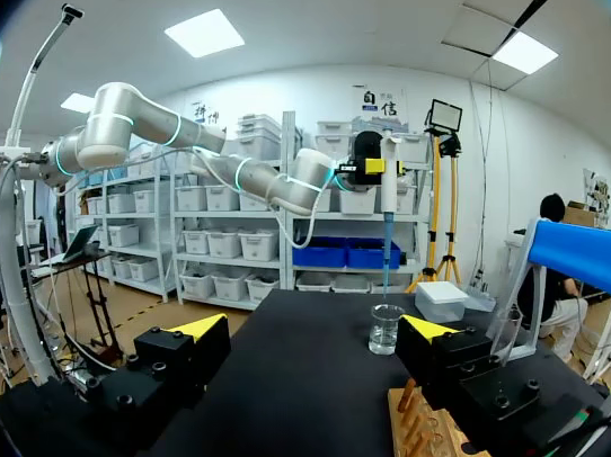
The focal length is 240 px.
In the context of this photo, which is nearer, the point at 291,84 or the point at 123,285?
the point at 291,84

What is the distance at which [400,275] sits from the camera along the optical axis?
2.158m

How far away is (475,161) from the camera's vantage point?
2028 millimetres

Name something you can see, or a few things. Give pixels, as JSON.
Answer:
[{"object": "beaker", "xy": [386, 329]}]

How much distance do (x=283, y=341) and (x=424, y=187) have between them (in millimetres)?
2093

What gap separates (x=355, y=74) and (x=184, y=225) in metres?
2.601

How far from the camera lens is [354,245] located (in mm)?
2145

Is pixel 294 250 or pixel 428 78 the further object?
pixel 428 78

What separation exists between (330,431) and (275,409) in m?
0.085

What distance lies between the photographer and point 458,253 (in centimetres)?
214.3

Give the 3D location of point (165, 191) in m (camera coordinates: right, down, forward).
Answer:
(-1.589, -0.421, 2.336)

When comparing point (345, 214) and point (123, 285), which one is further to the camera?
point (123, 285)

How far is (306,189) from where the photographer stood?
0.598 metres

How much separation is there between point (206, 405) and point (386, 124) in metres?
2.534

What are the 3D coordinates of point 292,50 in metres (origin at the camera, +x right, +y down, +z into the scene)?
(-0.153, -1.842, 1.945)

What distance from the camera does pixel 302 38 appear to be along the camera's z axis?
174.2 centimetres

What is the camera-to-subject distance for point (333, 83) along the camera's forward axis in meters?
2.227

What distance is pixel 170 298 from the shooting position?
2296mm
